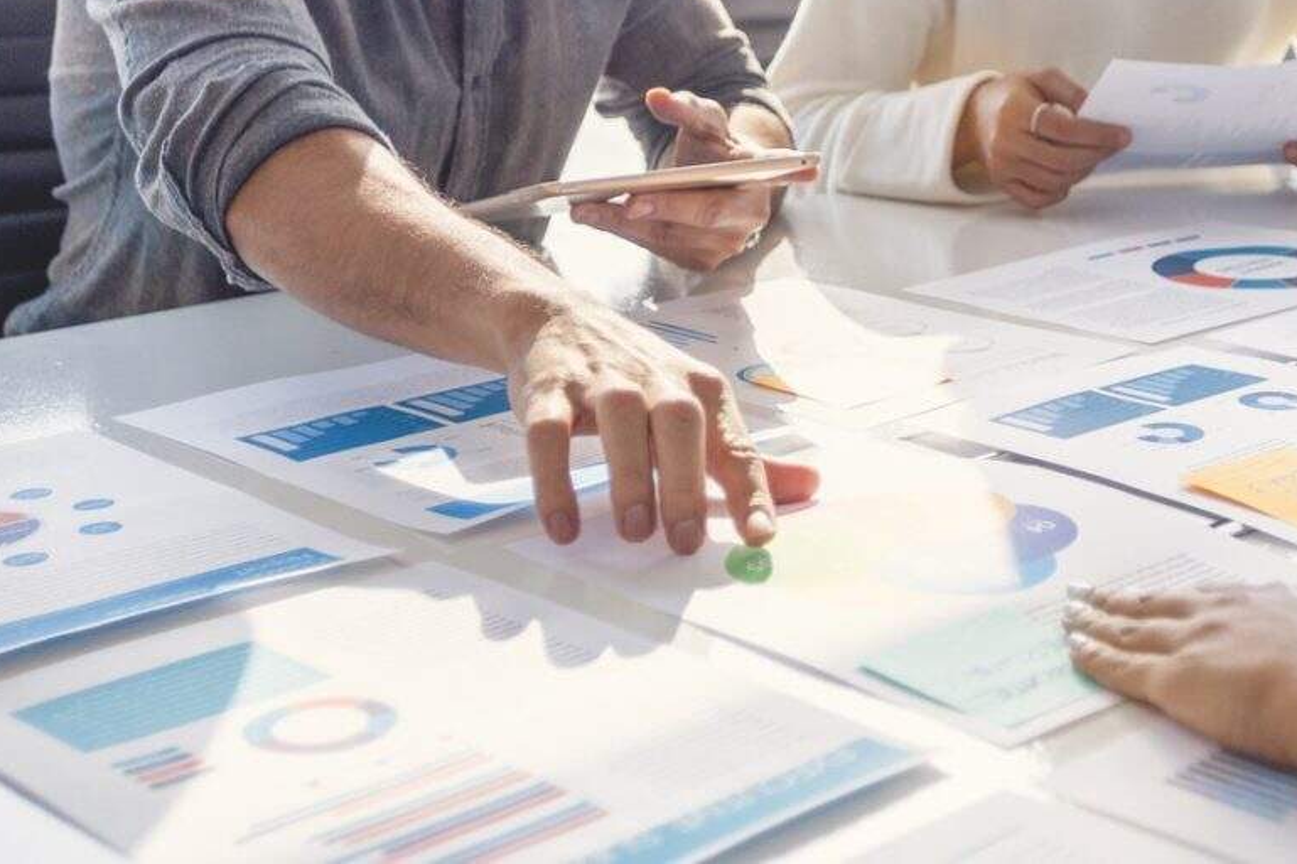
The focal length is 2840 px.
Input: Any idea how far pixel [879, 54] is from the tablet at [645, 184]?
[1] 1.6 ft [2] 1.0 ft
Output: [1]
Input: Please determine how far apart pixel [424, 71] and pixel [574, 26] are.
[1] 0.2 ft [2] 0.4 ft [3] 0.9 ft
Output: [2]
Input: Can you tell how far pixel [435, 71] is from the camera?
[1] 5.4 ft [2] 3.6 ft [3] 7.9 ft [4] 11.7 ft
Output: [1]
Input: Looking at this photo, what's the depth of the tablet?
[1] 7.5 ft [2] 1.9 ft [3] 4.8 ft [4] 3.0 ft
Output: [3]
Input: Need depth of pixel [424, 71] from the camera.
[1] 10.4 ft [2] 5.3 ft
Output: [2]
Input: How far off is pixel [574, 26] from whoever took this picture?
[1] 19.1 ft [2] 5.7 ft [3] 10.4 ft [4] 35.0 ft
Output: [2]
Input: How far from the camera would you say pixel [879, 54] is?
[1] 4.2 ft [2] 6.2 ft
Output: [2]
